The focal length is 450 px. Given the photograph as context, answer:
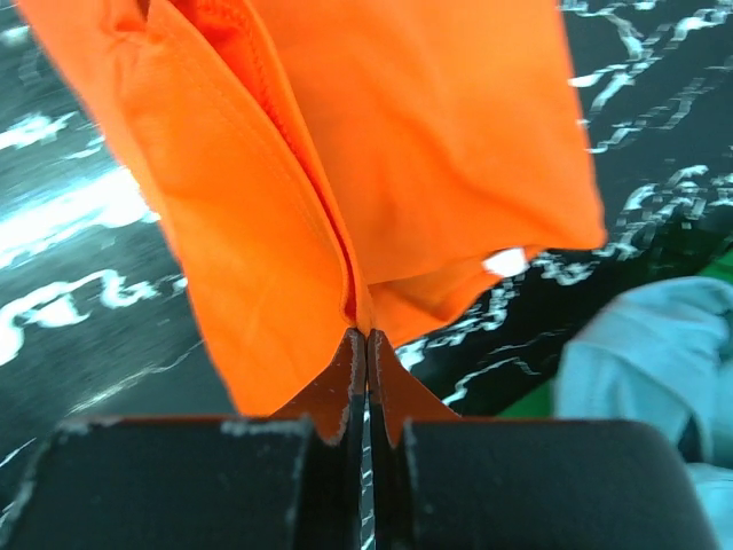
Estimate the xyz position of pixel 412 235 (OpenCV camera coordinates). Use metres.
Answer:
(0.024, -0.026, 0.261)

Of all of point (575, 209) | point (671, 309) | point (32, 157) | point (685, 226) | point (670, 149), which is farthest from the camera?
point (685, 226)

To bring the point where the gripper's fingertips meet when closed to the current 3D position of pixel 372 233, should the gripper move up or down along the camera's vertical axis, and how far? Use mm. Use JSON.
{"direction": "up", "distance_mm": 46}

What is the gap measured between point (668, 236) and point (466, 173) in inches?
8.20

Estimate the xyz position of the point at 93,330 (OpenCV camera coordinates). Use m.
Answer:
(-0.144, 0.026, 0.230)

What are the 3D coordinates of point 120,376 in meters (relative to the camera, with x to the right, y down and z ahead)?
(-0.137, 0.053, 0.243)

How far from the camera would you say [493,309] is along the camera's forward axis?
0.318m

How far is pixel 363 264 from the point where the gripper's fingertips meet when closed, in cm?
11.0

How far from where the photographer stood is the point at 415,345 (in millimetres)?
304

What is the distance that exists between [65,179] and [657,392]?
1.095 feet

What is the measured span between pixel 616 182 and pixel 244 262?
0.876ft

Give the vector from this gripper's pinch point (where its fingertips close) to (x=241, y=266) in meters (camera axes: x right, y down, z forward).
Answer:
(-0.059, -0.026, 0.060)

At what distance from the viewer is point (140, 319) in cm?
23.7

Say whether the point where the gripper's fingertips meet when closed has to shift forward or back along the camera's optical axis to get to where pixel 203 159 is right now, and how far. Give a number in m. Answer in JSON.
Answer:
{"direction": "forward", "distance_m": 0.047}

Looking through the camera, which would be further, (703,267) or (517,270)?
(703,267)

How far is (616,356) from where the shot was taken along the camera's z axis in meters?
0.255

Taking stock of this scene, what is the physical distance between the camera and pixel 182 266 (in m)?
0.234

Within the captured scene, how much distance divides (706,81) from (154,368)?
0.413m

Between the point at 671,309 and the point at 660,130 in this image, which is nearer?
the point at 671,309

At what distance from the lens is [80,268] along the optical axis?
0.719 ft

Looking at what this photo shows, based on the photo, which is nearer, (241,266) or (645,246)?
(241,266)

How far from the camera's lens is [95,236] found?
0.217 m

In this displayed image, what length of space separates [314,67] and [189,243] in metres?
0.106

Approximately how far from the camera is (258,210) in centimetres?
19.7

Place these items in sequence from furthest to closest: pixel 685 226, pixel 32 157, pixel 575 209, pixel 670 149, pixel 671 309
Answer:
pixel 685 226 > pixel 670 149 > pixel 575 209 > pixel 671 309 > pixel 32 157

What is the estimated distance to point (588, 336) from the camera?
258 mm

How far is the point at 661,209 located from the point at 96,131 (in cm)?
37.7
